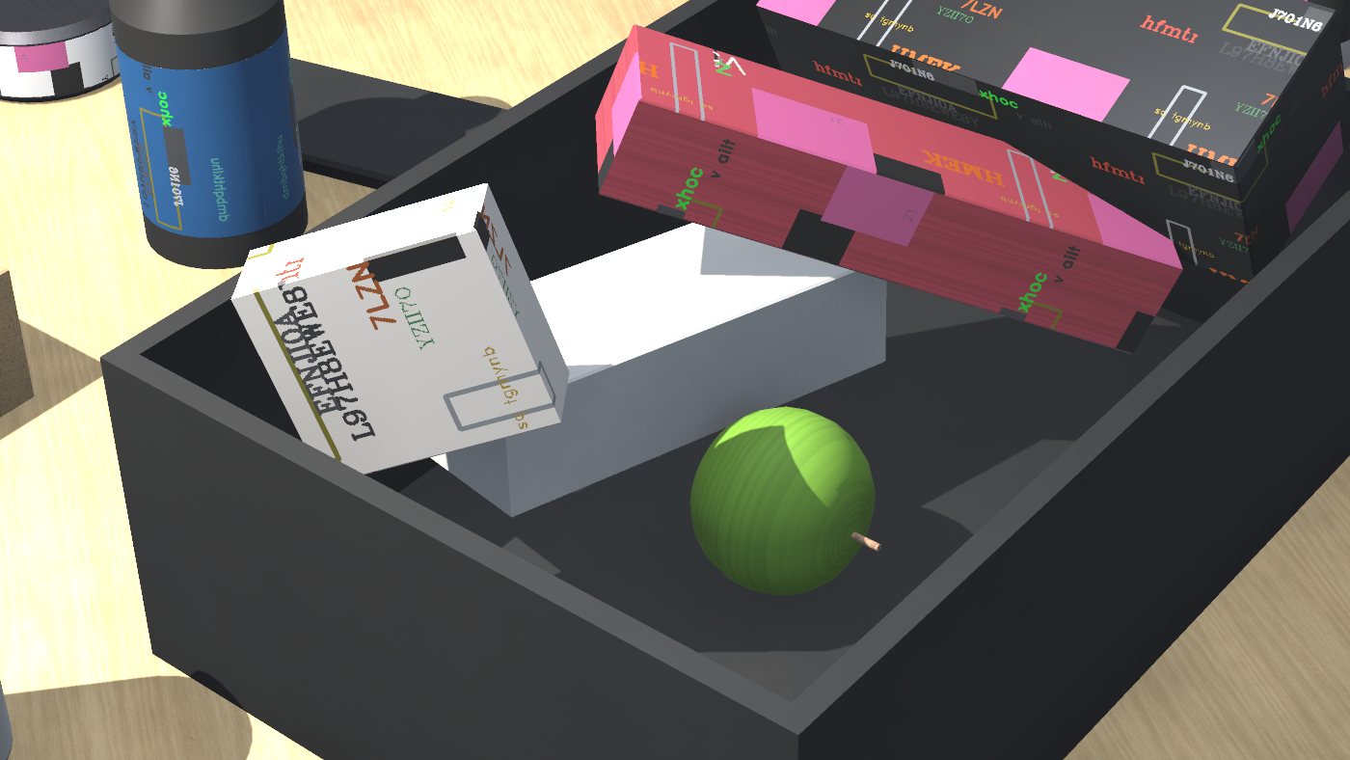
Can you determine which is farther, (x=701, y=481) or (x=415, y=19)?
(x=415, y=19)

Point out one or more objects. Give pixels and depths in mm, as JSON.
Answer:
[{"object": "box", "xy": [874, 191], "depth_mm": 828}]

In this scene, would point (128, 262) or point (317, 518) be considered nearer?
point (317, 518)

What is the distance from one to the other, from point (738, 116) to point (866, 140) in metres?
0.05

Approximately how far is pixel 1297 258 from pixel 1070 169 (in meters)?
0.10

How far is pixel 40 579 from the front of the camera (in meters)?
0.87

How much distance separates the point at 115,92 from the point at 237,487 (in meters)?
0.43

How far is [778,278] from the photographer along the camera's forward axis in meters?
0.85

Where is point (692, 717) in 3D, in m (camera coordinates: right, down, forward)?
(0.005, 0.087, 0.657)

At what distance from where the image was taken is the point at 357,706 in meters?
0.77

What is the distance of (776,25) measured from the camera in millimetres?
905

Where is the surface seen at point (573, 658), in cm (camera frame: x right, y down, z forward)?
(-2.7, 7.4, 67.9)

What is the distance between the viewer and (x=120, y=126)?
1106 mm

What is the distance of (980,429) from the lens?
922 millimetres

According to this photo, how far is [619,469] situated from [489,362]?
0.09 meters

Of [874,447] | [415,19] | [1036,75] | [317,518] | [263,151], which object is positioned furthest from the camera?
[415,19]

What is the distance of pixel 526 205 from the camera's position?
893 mm

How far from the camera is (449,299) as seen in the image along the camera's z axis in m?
0.74
